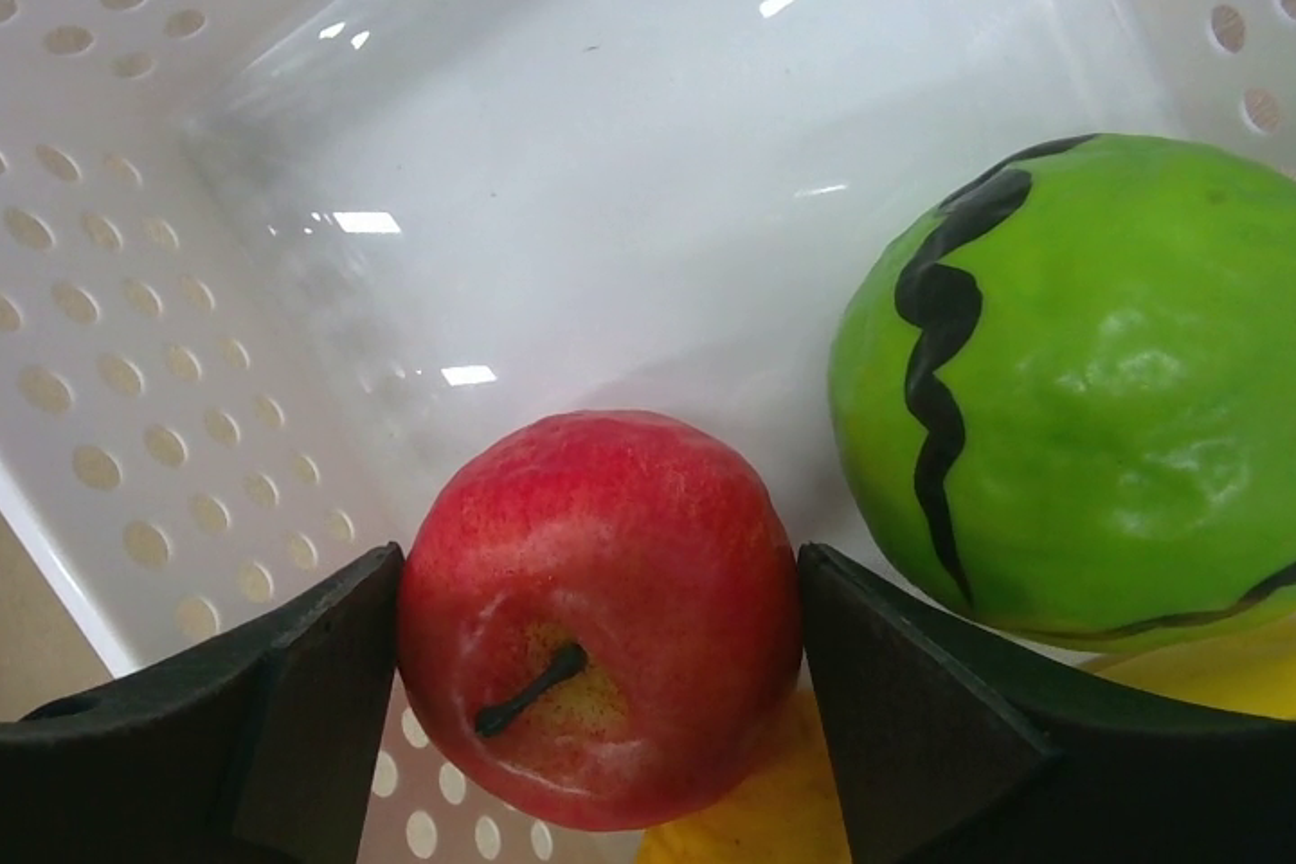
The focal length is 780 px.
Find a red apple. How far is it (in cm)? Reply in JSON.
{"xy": [600, 603], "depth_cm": 11.3}
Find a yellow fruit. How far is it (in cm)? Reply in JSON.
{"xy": [774, 823], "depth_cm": 14.0}
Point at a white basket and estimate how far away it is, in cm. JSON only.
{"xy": [647, 166], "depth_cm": 16.9}
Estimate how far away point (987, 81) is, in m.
0.155
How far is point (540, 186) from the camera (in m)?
0.173
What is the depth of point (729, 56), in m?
0.161
